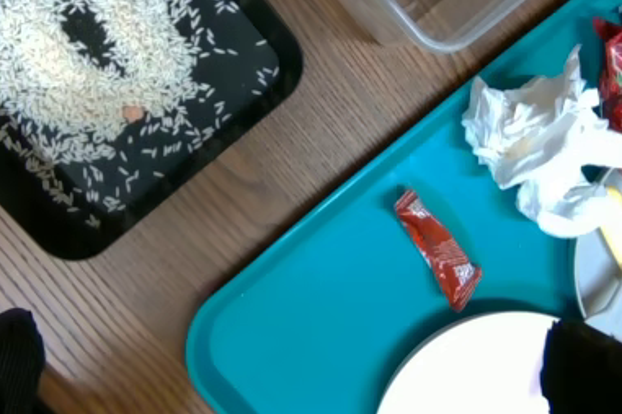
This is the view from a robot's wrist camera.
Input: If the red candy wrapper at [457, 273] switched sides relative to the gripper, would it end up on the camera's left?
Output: Yes.
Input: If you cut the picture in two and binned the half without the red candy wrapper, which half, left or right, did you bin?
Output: Left.
